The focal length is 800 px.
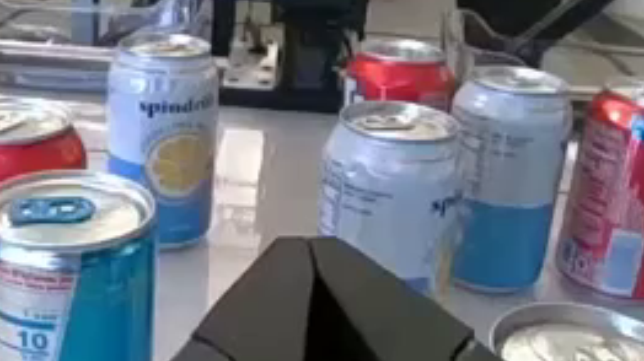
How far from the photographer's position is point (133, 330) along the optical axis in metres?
0.24

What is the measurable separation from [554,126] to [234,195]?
221mm

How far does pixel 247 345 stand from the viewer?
7.3 cm

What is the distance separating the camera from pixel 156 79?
0.45 meters

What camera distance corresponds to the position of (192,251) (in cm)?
47.8

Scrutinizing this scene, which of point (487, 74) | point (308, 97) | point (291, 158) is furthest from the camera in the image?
point (308, 97)

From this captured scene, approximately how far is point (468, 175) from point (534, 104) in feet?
0.18

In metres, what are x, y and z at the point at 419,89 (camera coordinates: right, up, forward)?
(0.057, 0.055, 0.482)

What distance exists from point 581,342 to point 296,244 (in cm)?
13.6

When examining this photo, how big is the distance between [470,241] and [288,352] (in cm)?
41.6

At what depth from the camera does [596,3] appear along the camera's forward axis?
76.8 cm

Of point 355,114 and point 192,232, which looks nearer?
point 355,114

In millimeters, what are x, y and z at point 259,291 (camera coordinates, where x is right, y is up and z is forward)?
(-7, -12, 87)

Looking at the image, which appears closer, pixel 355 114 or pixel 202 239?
pixel 355 114

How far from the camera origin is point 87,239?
221 mm

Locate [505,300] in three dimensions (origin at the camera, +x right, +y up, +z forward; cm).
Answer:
(10.1, -6.7, 46.4)

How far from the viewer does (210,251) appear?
18.92 inches

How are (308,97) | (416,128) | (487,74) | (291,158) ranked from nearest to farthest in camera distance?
(416,128) → (487,74) → (291,158) → (308,97)

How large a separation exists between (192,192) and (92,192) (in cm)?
23.9

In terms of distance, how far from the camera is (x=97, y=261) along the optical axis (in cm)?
22.1

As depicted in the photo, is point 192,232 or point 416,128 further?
point 192,232

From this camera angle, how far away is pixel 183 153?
465 millimetres

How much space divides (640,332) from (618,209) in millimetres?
259
